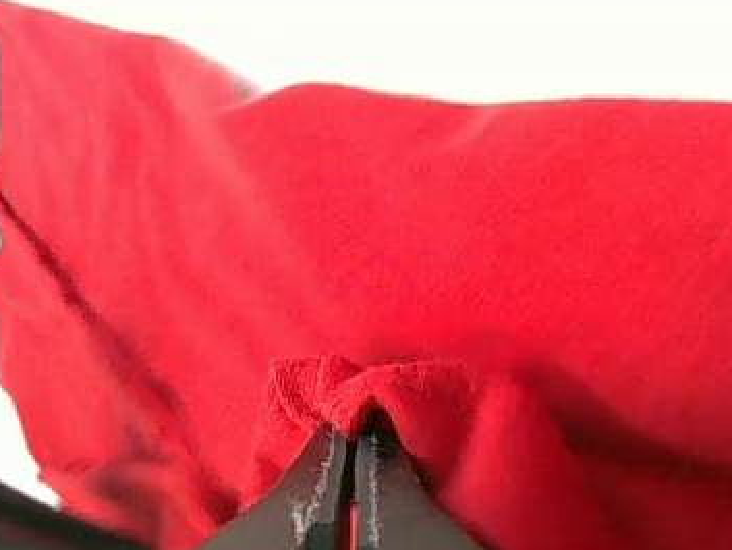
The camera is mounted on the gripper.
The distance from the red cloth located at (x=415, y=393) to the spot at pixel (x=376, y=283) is 3.8 centimetres.
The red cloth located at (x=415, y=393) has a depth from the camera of 13.1 centimetres.
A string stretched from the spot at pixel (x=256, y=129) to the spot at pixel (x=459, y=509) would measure 12.4 centimetres.
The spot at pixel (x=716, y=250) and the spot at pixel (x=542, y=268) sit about 3.0 centimetres from each other.
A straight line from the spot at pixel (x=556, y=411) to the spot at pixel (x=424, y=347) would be 3.1 centimetres long.
